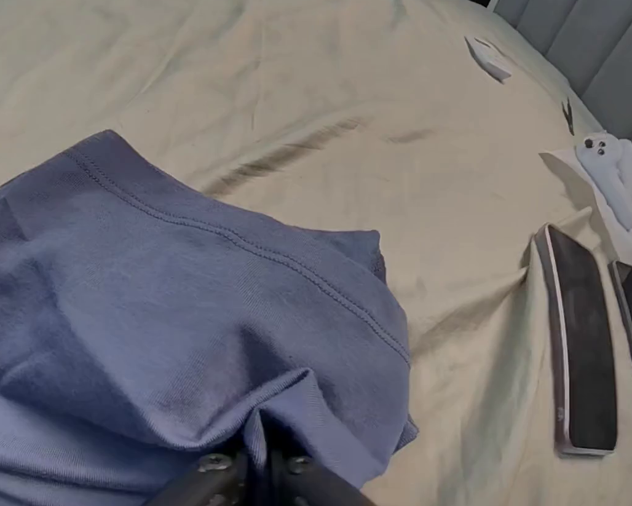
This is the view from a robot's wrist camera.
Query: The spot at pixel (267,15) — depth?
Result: About 31.3 cm.
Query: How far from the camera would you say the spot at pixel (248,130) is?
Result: About 20.3 cm.
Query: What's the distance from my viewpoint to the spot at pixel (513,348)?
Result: About 17.6 cm.
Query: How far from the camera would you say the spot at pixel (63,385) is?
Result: About 9.0 cm.
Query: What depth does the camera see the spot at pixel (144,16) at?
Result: About 26.7 cm.
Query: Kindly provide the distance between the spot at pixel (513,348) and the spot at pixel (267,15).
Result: About 36.5 cm.
